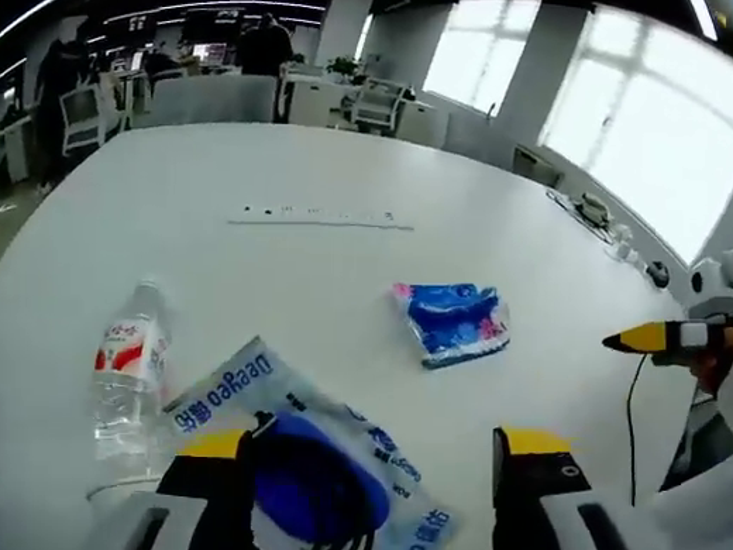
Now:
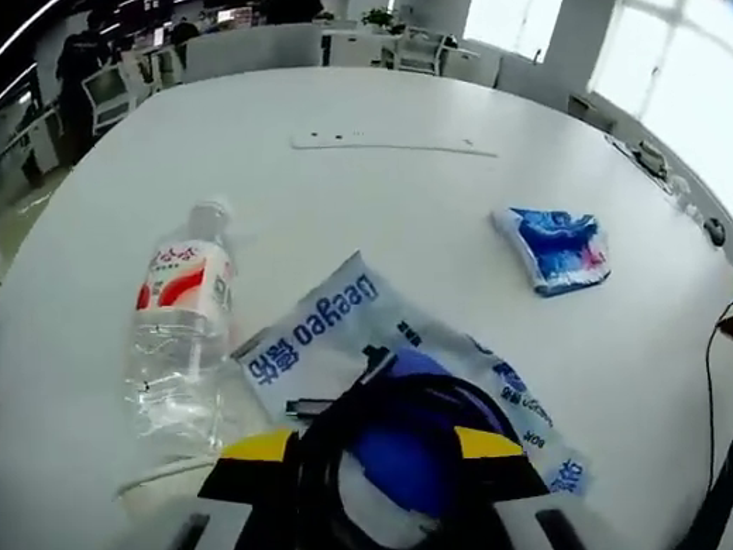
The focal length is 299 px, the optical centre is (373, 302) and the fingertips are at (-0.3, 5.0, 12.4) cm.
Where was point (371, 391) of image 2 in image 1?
[258, 443]
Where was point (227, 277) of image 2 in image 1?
[160, 349]
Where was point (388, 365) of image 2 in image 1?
[271, 426]
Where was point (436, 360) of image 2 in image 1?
[314, 423]
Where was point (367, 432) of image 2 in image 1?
[257, 473]
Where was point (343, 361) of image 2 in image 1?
[245, 419]
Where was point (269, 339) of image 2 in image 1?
[190, 400]
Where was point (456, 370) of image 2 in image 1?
[331, 432]
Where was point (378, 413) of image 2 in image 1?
[262, 461]
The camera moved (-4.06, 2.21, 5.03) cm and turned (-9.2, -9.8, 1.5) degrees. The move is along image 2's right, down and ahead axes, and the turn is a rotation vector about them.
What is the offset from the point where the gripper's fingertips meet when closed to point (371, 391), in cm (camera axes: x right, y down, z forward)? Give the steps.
Same point in image 1: (258, 443)
Lens distortion: too large to triangulate
Estimated depth ≈ 13.4 cm
Right of the camera = (x - centre x) × depth / focal length = (371 - 373) × 13.4 / 299 = -0.1 cm
Down from the camera = (y - centre y) × depth / focal length = (391 - 302) × 13.4 / 299 = 4.0 cm
From the fingertips = (right, down, depth) - fingertips = (-0.1, 4.0, 13.4) - (-0.3, 5.0, 12.4) = (0.2, -1.0, 1.0) cm
If I closed now, would that point be between the fingertips? maybe
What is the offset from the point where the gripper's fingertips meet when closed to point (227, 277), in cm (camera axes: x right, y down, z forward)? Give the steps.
Same point in image 1: (160, 349)
Lens distortion: too large to triangulate
Estimated depth ≈ 15.9 cm
Right of the camera ≈ -8.5 cm
Down from the camera ≈ -1.5 cm
From the fingertips = (right, down, depth) - fingertips = (-8.5, -1.5, 15.9) - (-0.3, 5.0, 12.4) = (-8.2, -6.5, 3.5) cm
If I closed now, would that point be between the fingertips? no
